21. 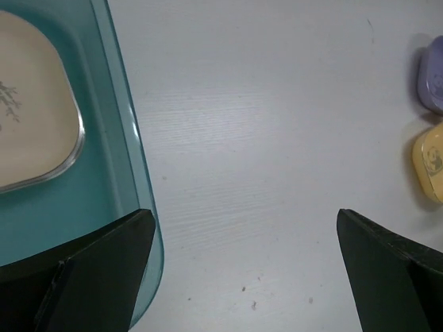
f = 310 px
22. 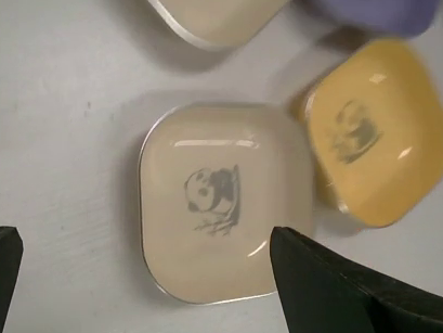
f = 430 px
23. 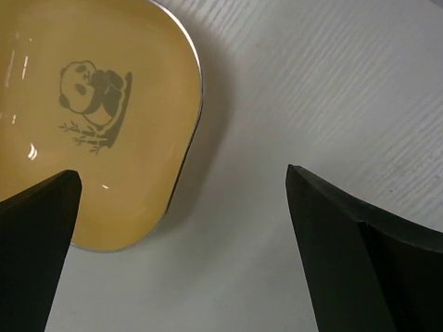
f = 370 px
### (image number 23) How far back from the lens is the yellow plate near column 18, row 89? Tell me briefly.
About 0.230 meters.

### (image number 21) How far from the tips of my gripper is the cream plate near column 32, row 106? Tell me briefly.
It's 0.244 meters.

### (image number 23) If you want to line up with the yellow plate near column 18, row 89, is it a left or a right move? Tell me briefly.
For the yellow plate near column 18, row 89, it's left.

